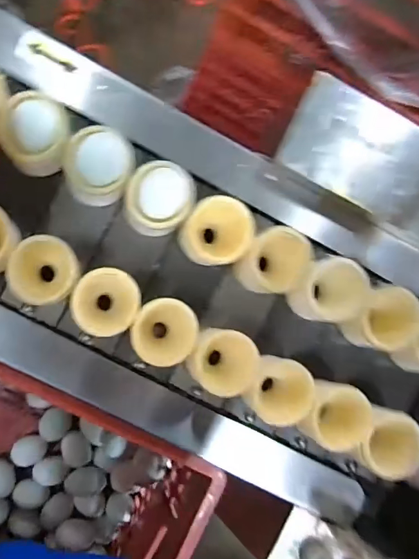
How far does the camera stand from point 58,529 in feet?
1.959

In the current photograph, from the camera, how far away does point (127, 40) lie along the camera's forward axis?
1.440 metres

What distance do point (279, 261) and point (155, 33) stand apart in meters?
1.252

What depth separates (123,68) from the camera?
1.484 meters

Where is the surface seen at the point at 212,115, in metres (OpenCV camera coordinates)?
(-0.002, -0.324, 0.918)

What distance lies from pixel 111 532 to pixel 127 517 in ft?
0.130

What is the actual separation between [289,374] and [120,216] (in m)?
0.230

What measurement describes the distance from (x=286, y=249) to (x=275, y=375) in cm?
12.7

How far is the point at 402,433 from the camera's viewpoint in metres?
0.448

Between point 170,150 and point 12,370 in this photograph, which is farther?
point 170,150

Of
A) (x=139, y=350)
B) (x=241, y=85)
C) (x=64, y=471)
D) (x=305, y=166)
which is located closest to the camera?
(x=139, y=350)

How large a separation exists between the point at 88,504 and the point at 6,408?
19.3cm

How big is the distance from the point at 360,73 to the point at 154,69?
1.009 metres

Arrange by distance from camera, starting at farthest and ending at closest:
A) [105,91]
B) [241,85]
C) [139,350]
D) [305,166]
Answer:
[241,85] > [305,166] > [105,91] > [139,350]

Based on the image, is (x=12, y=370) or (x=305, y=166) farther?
(x=305, y=166)

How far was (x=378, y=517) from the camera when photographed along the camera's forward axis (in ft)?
2.098

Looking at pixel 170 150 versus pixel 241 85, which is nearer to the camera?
pixel 170 150

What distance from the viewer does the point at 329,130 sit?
50.4 centimetres

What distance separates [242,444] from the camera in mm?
690

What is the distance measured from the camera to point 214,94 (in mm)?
865

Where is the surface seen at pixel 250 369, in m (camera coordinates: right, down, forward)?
(0.035, 0.085, 0.412)

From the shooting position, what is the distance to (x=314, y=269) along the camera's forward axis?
433 millimetres

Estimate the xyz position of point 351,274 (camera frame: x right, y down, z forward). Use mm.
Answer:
(133, -2, 455)
